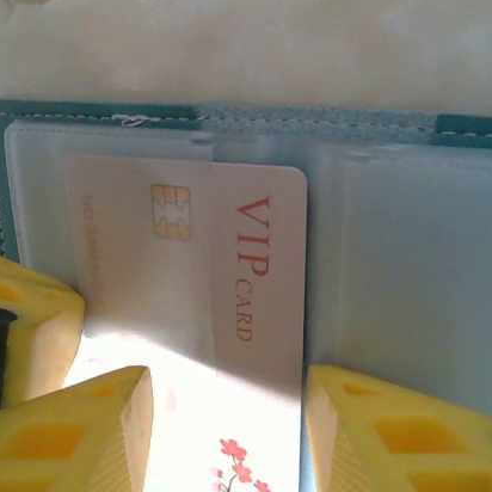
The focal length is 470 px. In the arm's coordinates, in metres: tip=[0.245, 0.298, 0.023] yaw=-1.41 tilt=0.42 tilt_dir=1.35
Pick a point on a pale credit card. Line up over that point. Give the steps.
Pale credit card: at (257, 278)
Going straight down, the gripper lands at: (242, 368)
Error right in the image ≈ 0.004 m
Error up in the image ≈ 0.022 m
Image right, in the arm's axes = (cos(yaw), sin(yaw)) = (cos(-1.41), sin(-1.41)) = (0.160, -0.987)
Image up, in the arm's axes = (-sin(yaw), cos(yaw)) = (0.987, 0.160)
Move = error right · image right + error up · image up = 0.004 · (0.160, -0.987) + 0.022 · (0.987, 0.160) = (0.022, 0.000) m
Target = tip + move = (0.245, 0.298) + (0.022, 0.000) = (0.267, 0.298) m
Length of the move = √(0.022² + 0.000²) = 0.022 m
Lined up already (within 0.02 m)? 0.022 ≥ 0.02, so no
